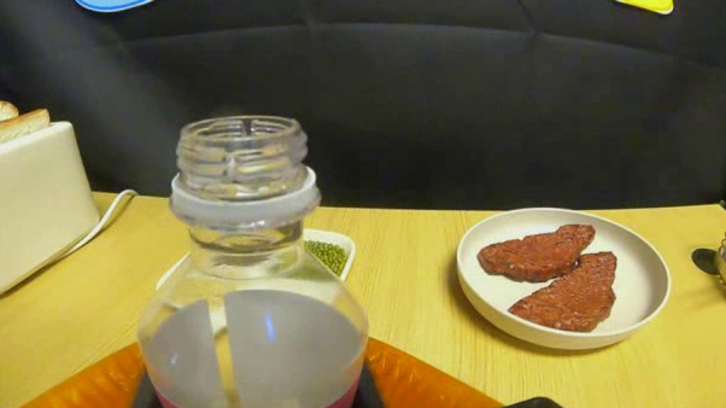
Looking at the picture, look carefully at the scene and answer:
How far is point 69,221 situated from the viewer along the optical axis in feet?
1.163

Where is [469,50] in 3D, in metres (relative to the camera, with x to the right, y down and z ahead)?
(0.149, -0.221, 0.467)

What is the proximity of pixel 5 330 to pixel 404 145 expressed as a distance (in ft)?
1.718

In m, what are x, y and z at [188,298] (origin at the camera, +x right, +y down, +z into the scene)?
(-0.041, 0.028, 0.088)

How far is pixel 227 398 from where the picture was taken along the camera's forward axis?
8.2 centimetres

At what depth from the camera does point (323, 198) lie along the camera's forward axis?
571mm

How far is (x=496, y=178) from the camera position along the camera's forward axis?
542mm

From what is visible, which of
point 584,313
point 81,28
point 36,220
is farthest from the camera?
point 81,28

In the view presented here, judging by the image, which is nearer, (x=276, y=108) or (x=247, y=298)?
(x=247, y=298)

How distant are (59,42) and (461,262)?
2.325 feet

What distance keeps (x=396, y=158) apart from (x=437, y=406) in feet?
1.510

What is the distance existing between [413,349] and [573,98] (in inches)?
17.43

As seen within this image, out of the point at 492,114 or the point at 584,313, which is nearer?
the point at 584,313

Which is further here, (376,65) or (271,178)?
(376,65)

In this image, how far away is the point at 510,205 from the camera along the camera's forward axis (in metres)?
0.559

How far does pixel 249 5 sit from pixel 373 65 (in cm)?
19.3

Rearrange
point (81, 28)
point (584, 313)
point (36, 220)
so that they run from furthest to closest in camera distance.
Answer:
point (81, 28), point (36, 220), point (584, 313)

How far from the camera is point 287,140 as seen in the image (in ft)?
0.278

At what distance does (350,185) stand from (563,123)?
32.8 centimetres

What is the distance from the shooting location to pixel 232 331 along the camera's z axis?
8.5cm

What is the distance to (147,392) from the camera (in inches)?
3.61

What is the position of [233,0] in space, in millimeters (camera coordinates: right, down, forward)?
(-161, -318, 449)

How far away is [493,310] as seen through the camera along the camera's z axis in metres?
0.264
